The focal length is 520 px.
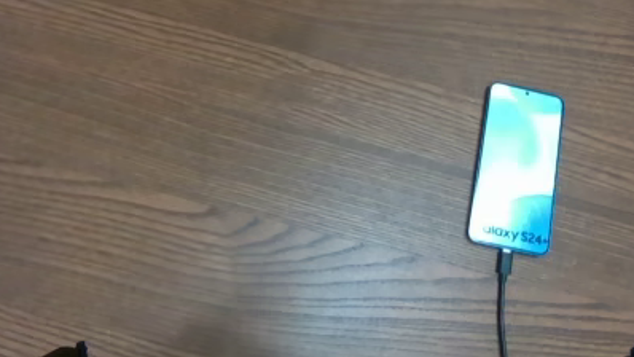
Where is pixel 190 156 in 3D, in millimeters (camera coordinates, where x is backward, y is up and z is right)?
(-462, 18, -111)

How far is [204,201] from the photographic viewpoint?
45.3 cm

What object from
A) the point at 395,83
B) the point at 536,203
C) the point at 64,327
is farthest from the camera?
the point at 395,83

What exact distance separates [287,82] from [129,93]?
14.1cm

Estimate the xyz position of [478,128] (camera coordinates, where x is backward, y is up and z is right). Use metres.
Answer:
(-0.486, 0.047, 0.154)

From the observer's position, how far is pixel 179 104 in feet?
1.554

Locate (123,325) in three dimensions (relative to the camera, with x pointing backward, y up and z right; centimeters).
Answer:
(-42.3, -12.0, -15.7)

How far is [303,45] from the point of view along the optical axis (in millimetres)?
496

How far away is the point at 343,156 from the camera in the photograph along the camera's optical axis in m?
0.470

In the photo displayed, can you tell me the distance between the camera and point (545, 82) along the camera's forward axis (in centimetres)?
50.3

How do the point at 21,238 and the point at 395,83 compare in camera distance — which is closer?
the point at 21,238

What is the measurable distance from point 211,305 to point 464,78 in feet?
1.028

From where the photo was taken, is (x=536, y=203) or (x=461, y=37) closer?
(x=536, y=203)

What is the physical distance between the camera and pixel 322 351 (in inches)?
16.82

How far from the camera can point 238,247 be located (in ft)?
1.458

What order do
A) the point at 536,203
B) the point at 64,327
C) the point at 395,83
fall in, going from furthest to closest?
the point at 395,83, the point at 536,203, the point at 64,327

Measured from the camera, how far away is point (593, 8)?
52.9 cm

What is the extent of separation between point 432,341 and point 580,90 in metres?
0.289

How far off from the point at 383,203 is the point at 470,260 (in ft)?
0.306

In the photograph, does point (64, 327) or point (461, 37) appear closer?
point (64, 327)

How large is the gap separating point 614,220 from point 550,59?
16.9 centimetres

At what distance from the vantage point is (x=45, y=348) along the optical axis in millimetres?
416

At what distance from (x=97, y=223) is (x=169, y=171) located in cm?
7.3
